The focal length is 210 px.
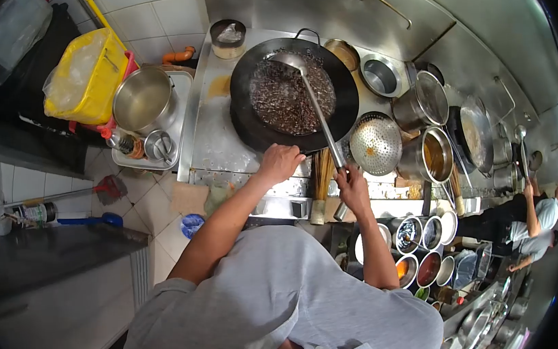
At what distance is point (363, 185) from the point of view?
0.480 metres

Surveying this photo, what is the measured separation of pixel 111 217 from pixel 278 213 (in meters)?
1.373

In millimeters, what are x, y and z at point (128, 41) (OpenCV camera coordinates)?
(-922, -821, 850)

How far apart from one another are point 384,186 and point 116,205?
1779mm

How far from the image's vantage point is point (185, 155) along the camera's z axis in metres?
0.736

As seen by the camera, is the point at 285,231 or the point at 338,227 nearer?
the point at 285,231

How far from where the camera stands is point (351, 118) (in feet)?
2.081

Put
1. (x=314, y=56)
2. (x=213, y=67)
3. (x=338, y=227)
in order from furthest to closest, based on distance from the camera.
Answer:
1. (x=338, y=227)
2. (x=213, y=67)
3. (x=314, y=56)

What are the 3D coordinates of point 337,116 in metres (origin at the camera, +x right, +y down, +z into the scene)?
(0.197, -0.192, 0.666)

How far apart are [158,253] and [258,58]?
144.3 cm

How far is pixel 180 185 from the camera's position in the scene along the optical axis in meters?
0.688

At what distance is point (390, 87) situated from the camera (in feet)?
2.994

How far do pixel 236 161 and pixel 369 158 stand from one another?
533 millimetres

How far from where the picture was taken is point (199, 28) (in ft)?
2.953

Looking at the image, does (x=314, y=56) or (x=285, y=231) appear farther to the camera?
(x=314, y=56)

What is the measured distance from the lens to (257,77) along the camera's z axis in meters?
0.691

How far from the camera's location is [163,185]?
1368mm

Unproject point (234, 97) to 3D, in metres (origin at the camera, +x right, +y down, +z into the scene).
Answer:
(-0.142, -0.252, 0.640)

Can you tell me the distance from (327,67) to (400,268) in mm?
892

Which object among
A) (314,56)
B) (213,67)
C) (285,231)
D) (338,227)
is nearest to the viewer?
(285,231)

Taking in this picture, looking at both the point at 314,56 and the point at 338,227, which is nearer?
the point at 314,56

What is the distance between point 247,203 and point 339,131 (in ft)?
1.172

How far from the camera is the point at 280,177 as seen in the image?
0.513 meters
